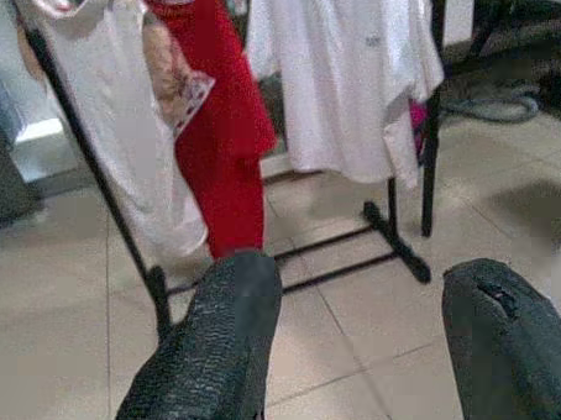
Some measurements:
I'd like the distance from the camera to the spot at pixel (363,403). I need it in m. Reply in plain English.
The camera sees the spot at pixel (363,403) at a depth of 0.977 m.
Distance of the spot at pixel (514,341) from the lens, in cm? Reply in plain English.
From the viewpoint of this photo, the spot at pixel (514,341) is 6.7 cm away.
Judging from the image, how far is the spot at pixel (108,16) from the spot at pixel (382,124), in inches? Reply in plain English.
The actual distance between the spot at pixel (108,16) and the spot at pixel (382,124) is close to 22.4 in.
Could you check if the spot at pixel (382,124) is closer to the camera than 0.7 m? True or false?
false
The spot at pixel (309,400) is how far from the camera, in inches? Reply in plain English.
Looking through the camera, the spot at pixel (309,400) is about 39.4 in away.
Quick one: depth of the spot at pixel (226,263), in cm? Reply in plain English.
Relative to the camera, the spot at pixel (226,263) sits at a depth of 8.8 cm.
